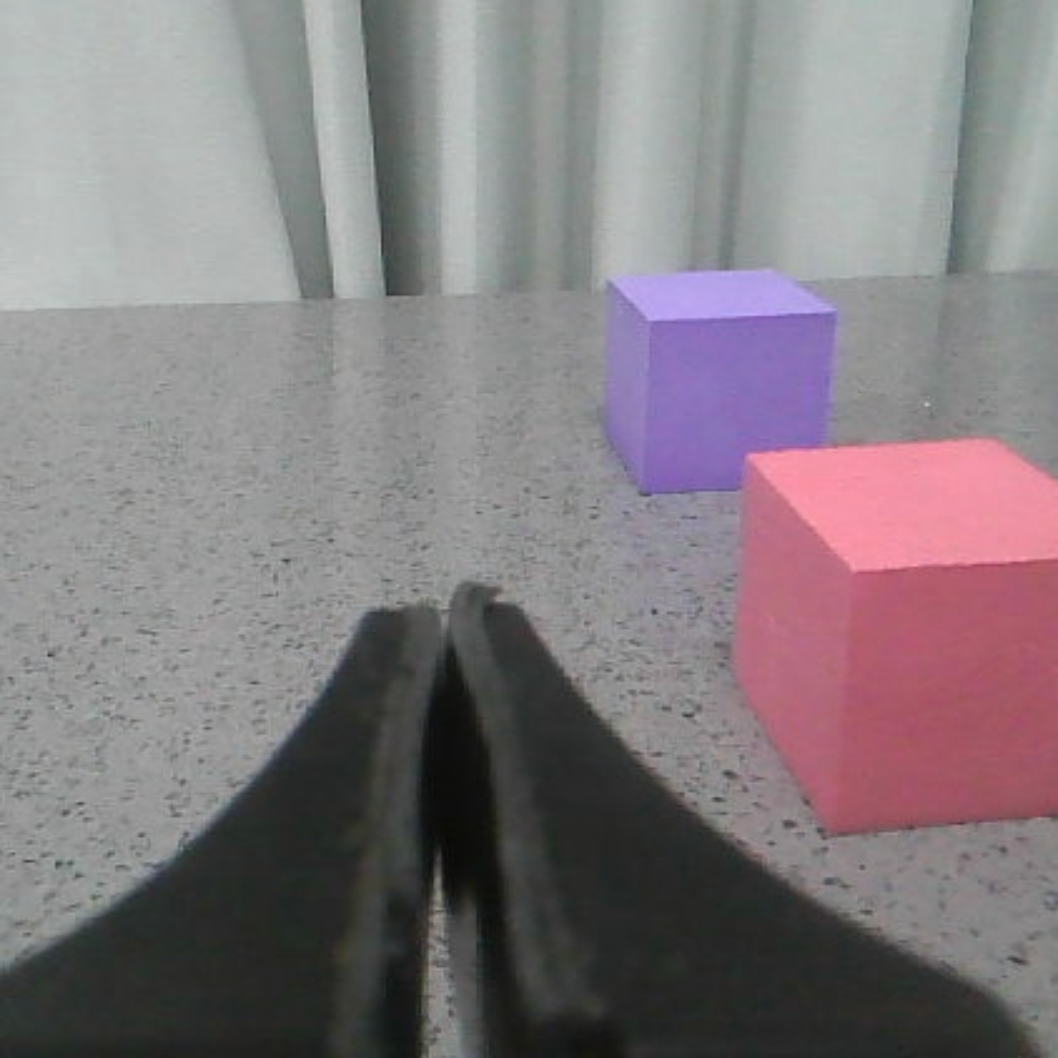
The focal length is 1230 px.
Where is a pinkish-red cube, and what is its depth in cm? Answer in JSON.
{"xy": [941, 607], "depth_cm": 23.1}
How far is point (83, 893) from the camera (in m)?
0.235
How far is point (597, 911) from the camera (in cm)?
6.6
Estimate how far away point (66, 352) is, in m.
0.570
